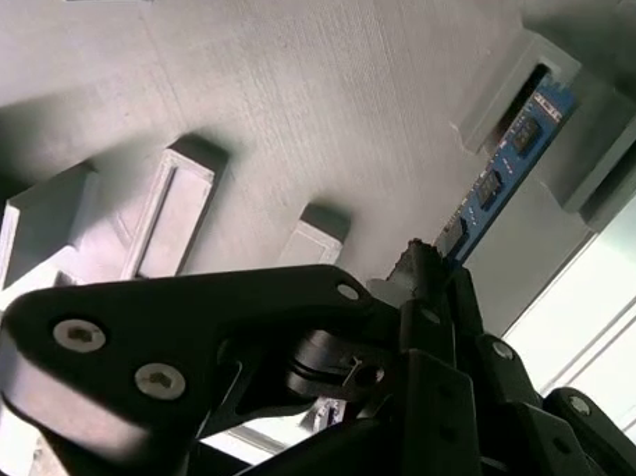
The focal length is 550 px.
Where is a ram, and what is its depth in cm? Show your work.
Location: (504, 163)
Endpoints: (451, 258), (562, 86)
Size in the image = √((562 - 451)² + (258 - 86)²) = 205 px
True size ≈ 5.3 cm
Depth = focal length · true size / size in the image = 550 · 5.3 / 205 = 14.2 cm
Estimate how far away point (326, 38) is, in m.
0.165
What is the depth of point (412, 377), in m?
0.095
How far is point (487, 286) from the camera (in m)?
0.208
